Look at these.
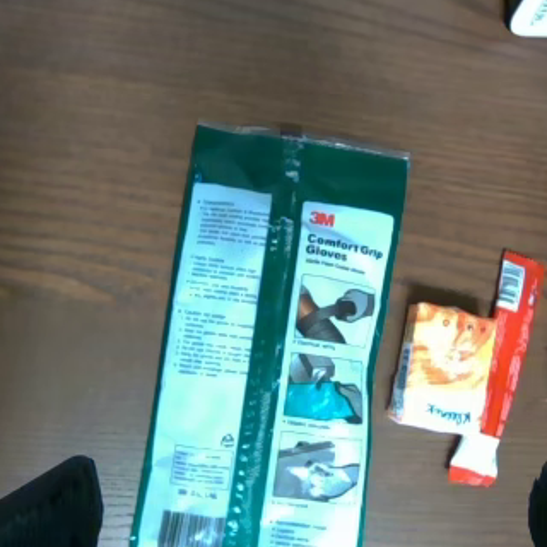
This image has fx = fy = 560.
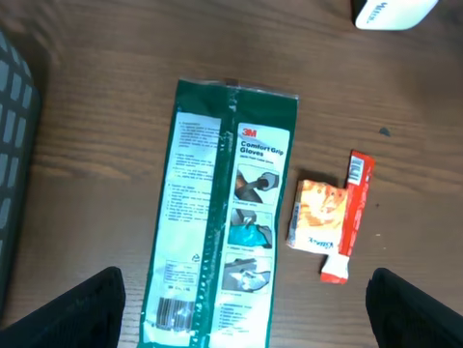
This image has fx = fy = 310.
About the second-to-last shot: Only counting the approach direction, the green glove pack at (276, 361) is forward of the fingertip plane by 21 centimetres.
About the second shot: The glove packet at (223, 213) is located 24 centimetres from the end effector's fingertips.
